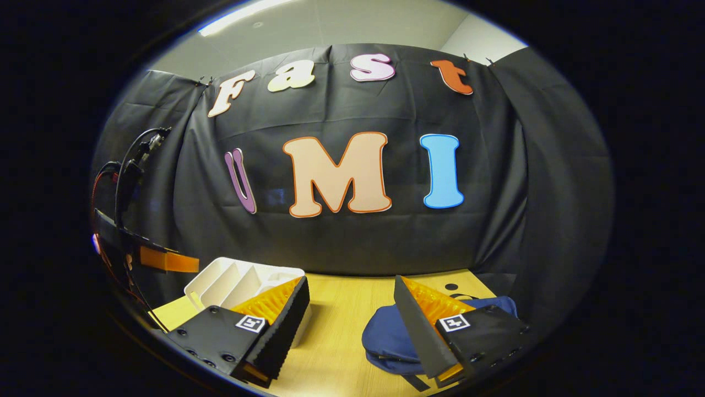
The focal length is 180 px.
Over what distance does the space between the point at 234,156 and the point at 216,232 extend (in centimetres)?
42.2

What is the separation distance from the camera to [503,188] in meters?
0.56

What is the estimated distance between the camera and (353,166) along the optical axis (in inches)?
23.31

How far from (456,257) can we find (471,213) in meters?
0.22

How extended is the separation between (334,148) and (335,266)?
512mm

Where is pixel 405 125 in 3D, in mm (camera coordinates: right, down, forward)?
(188, -316, 564)

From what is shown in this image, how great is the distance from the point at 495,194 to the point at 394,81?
0.68m

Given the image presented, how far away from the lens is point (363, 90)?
0.56 meters

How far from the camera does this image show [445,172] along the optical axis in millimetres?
582

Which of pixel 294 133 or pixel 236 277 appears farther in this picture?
pixel 294 133

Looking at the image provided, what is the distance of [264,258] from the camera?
2.302 ft

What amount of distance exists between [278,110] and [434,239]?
2.806ft

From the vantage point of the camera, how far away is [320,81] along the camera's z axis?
0.56 metres

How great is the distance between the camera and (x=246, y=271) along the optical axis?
0.42m

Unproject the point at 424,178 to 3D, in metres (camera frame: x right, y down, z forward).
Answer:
(0.257, -0.099, 0.593)

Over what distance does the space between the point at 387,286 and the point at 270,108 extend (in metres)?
0.95

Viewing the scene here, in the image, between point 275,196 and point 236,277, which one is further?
point 275,196

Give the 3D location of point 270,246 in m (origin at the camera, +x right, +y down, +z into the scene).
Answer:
(-0.355, 0.212, 0.685)

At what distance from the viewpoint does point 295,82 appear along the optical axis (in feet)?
1.85

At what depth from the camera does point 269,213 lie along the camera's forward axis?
65.2cm
